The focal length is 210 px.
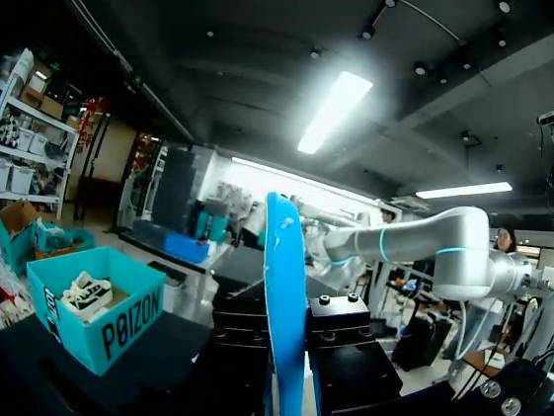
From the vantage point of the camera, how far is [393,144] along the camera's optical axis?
279.3cm

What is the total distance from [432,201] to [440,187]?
81.6cm

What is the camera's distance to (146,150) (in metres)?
3.762

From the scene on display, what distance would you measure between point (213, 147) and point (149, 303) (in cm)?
418.0

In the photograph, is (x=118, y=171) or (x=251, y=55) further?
(x=118, y=171)

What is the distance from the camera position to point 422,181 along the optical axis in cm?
348.1

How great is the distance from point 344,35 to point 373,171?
10.153 feet

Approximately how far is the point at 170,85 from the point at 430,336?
449.0 centimetres

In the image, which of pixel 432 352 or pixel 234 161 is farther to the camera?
pixel 234 161

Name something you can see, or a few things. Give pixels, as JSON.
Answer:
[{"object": "insole", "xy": [285, 296]}]

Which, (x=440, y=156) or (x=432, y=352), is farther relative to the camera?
(x=440, y=156)

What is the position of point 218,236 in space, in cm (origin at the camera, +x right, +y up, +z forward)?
(-60.5, -29.7, 209.8)

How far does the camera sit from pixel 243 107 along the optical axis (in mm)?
3155

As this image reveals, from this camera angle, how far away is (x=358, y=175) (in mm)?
4249

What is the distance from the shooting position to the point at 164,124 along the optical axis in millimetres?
3765

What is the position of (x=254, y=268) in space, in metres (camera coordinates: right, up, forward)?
(-0.196, -0.511, 1.718)

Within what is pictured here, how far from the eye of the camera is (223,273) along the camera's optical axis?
1336mm

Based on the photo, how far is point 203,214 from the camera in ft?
6.545
